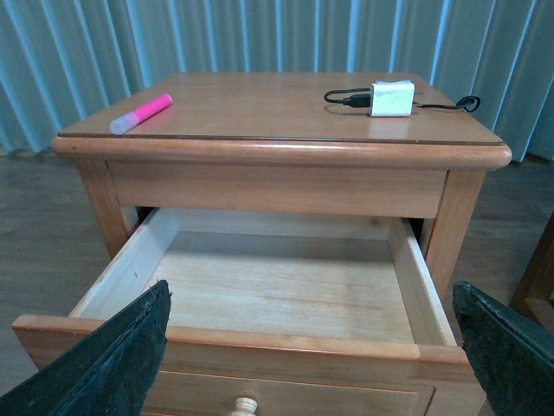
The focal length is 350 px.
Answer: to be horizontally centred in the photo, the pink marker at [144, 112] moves right.
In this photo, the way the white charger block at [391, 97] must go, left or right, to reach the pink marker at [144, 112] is left.
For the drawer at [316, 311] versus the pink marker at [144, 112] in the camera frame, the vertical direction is down.
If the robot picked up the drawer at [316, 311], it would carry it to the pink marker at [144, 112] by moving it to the left in the frame.
